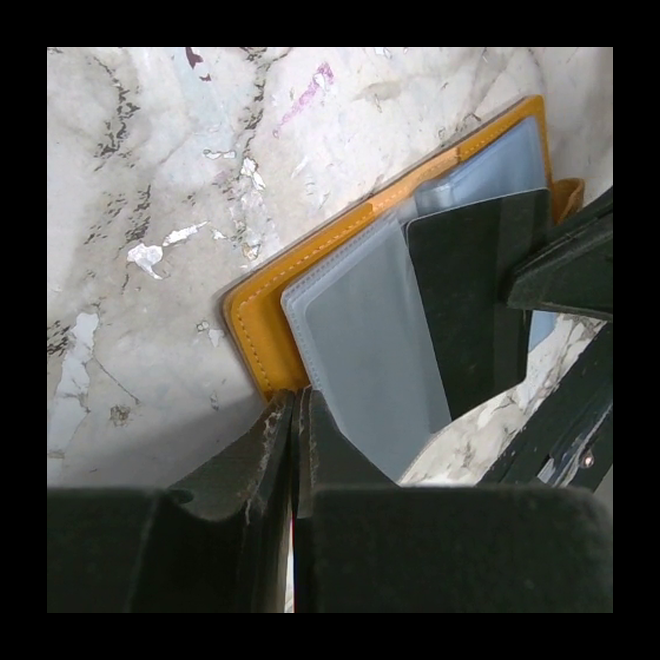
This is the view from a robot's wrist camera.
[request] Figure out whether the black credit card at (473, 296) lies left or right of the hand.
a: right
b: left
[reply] a
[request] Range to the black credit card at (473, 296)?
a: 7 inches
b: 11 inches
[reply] a
